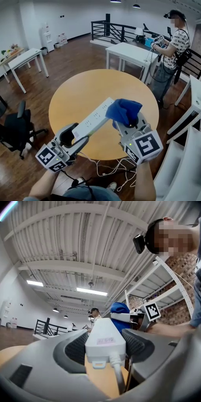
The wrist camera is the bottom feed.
Find the distance between the surface at <135, 252> and the surface at <48, 285>. I need it in meters. Digits only.
Answer: 4.15
Could you estimate how far the surface at <60, 275> is from the camera, in meters? Digits only.
Answer: 2.09
In this image, is the surface at <147, 270> over 1.1m away from the camera? (yes/no)
Answer: yes
